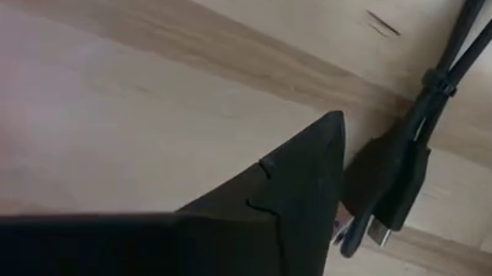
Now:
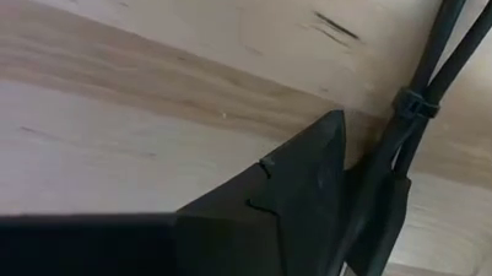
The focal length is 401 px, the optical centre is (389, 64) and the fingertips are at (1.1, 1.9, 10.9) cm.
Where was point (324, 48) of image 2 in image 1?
[373, 40]
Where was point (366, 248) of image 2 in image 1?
[391, 207]
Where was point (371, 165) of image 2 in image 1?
[397, 136]
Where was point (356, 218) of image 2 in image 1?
[383, 179]
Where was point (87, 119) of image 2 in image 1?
[187, 83]
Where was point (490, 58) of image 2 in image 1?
out of view
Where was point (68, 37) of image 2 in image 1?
[182, 17]
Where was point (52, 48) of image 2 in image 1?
[169, 25]
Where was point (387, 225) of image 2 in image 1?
[408, 186]
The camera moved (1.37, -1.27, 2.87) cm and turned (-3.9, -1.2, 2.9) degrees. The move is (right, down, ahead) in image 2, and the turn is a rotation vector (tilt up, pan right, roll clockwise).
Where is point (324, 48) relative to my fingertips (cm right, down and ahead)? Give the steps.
Match in image 1: (373, 40)
Lens distortion: small
Without the rotation = (373, 40) rotated by (3.9, 1.2, -2.9) degrees = (379, 13)
Shift in x = 379 - 324 = 55 px
Pixels from centre = 379 - 389 = -10 px
Depth = (focal length · move right - pixels from centre · move ahead) / shift = (401 · 1.37 - (-10) · 2.87) / 55 = (549.37 - (-28.7)) / 55 = 578.07 / 55 = 10.5 cm
Right of the camera = (x - centre x) · depth / focal length = (324 - 389) · 10.5 / 401 = -1.7 cm
Down from the camera = (y - centre y) · depth / focal length = (48 - 64) · 10.5 / 401 = -0.4 cm
From the fingertips = (right, down, depth) - fingertips = (-1.7, -0.4, 10.5) - (1.1, 1.9, 10.9) = (-2.8, -2.3, -0.4) cm
Between the fingers? no
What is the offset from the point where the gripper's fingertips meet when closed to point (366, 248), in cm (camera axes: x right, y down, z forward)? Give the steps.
Match in image 1: (391, 207)
Lens distortion: small
Without the rotation = (391, 207) rotated by (3.9, 1.2, -2.9) degrees = (406, 177)
Shift in y = 177 - 248 = -71 px
Pixels from centre = 177 - 64 = 113 px
Depth = (focal length · move down - pixels from centre · move ahead) / shift = (401 · (-1.27) - 113 · 2.87) / (-71) = (-509.27 - 324.31) / (-71) = -833.58 / (-71) = 11.7 cm
Right of the camera = (x - centre x) · depth / focal length = (366 - 389) · 11.7 / 401 = -0.7 cm
Down from the camera = (y - centre y) · depth / focal length = (248 - 64) · 11.7 / 401 = 5.4 cm
From the fingertips = (right, down, depth) - fingertips = (-0.7, 5.4, 11.7) - (1.1, 1.9, 10.9) = (-1.8, 3.5, 0.8) cm
Between the fingers? no
